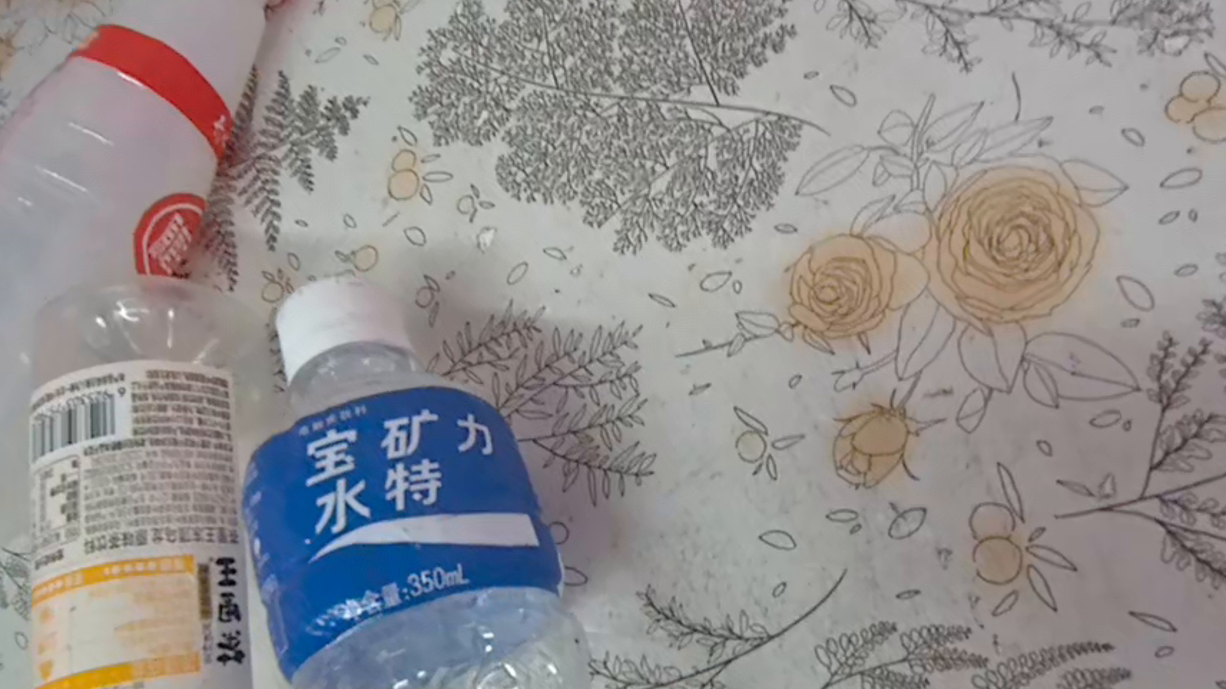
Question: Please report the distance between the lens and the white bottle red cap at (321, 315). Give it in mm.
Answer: approximately 234 mm

